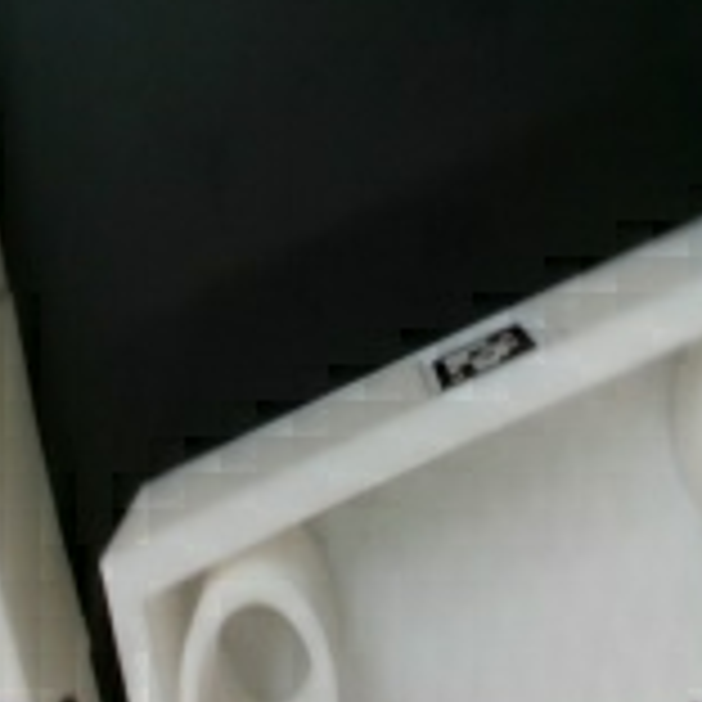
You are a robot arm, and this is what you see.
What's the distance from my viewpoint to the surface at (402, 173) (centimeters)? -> Roughly 16.3cm
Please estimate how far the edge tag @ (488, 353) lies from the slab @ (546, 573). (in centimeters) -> Roughly 4.1cm
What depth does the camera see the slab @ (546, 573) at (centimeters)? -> Roughly 17.1cm
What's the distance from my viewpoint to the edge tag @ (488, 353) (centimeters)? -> Roughly 15.0cm
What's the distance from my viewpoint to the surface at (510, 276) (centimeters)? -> Roughly 16.6cm
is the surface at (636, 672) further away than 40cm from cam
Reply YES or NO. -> NO
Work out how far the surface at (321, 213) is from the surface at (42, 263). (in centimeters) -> Roughly 6.5cm
